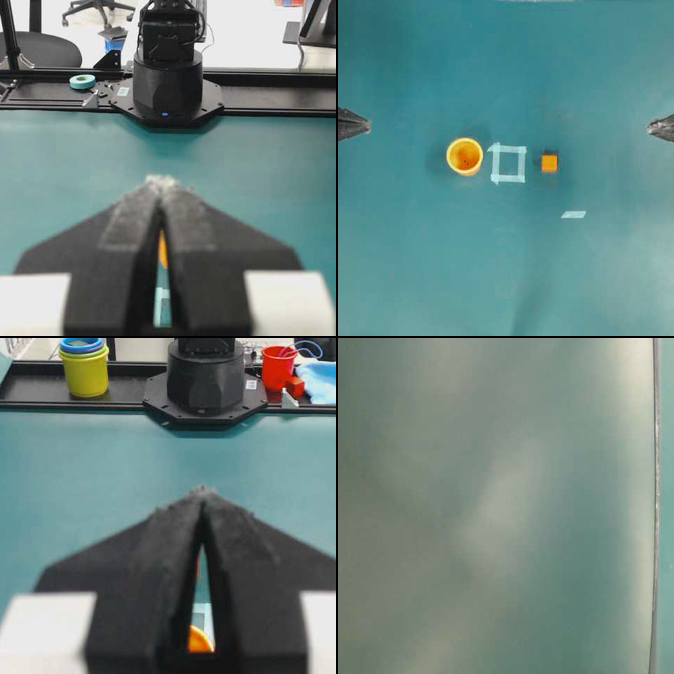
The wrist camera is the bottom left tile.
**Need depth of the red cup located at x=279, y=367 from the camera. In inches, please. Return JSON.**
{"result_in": 36.1}

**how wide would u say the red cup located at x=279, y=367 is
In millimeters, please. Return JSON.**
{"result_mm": 58}

